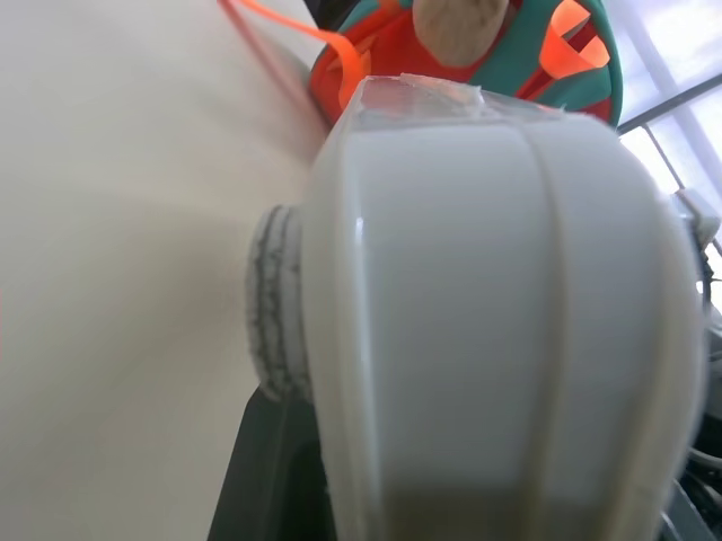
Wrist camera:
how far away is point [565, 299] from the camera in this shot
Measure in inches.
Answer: ~2.2 in
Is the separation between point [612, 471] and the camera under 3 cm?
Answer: no
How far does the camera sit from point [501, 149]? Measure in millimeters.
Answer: ~62 mm
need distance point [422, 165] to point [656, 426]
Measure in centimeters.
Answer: ~4.4 cm
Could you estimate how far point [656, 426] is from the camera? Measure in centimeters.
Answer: ~5.4 cm
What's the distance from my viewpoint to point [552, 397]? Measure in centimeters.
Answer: ~5.5 cm
